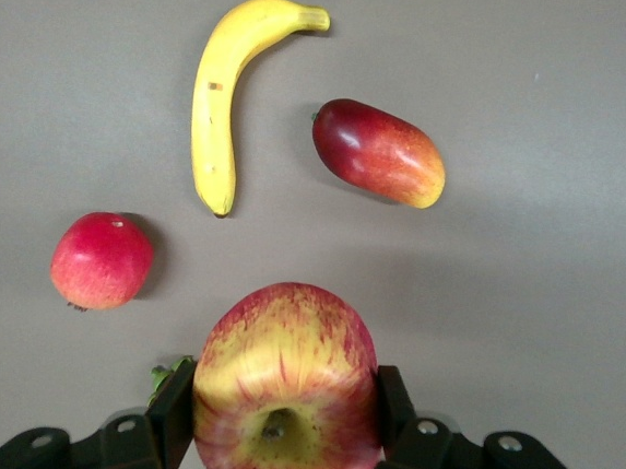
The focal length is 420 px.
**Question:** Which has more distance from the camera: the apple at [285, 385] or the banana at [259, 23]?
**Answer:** I think the banana.

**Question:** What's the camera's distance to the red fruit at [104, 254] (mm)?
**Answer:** 325mm.

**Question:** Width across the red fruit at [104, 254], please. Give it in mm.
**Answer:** Somewhere near 71mm.

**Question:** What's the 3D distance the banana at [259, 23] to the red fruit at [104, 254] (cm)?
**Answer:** It's about 21.7cm.

